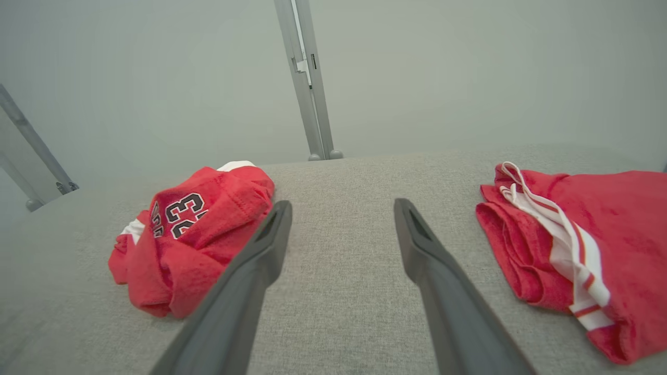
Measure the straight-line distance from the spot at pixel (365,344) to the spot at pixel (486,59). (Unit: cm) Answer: 66.9
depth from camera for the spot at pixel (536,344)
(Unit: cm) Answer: 15.7
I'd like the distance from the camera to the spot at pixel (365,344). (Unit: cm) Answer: 17.3
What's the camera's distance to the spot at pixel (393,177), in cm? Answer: 34.5
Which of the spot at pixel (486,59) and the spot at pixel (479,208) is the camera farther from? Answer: spot at pixel (486,59)
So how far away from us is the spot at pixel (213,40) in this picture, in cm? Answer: 63.7
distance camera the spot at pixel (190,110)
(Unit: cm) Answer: 74.5
